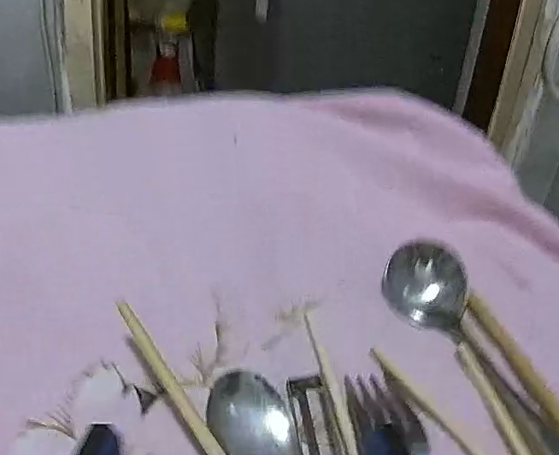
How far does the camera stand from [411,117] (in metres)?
0.387

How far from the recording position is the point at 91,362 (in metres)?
0.199

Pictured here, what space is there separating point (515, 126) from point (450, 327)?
74.5 cm

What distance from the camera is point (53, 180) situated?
30.4cm

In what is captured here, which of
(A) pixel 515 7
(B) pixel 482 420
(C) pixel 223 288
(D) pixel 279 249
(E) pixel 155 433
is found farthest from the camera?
(A) pixel 515 7

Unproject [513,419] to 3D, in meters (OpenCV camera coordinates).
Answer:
(0.102, 0.078, 0.198)

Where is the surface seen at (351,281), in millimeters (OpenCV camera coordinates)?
(37, 27, 263)

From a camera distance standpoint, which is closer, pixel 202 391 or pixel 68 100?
pixel 202 391

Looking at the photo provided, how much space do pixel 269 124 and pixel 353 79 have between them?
83.5 cm

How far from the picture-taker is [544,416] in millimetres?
199

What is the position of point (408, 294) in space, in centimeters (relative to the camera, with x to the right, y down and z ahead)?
(6.3, 3.1, 24.9)

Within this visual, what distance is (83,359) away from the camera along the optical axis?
0.200 m

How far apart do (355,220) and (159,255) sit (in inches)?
4.53

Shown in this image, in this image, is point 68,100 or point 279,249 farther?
point 68,100

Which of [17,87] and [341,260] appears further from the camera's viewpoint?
[17,87]

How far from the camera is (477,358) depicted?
0.747 feet

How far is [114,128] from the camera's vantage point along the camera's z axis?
0.363m

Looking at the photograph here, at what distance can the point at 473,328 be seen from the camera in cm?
24.6

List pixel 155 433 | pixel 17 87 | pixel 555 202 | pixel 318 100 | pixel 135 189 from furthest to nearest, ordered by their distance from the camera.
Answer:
1. pixel 555 202
2. pixel 17 87
3. pixel 318 100
4. pixel 135 189
5. pixel 155 433

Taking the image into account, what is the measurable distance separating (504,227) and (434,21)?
97.3 centimetres

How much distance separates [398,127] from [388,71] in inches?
33.44

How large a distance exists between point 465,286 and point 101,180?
8.60 inches

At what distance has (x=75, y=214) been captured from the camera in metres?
0.279
